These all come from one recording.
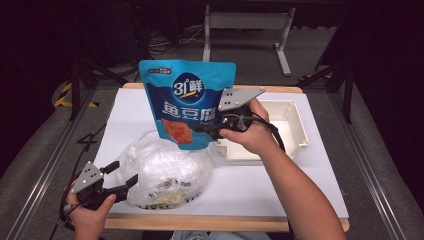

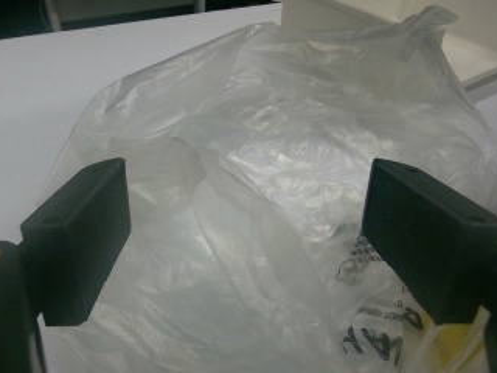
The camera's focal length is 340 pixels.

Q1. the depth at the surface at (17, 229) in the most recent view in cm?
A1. around 18.9 centimeters

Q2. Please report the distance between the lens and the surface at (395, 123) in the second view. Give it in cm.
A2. around 28.1 centimeters

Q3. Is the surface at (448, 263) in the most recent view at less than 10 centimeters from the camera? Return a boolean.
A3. true

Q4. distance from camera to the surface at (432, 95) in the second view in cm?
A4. around 27.4 centimeters

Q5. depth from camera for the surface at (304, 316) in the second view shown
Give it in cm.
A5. around 16.1 centimeters

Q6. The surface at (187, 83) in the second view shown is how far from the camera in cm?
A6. around 24.0 centimeters

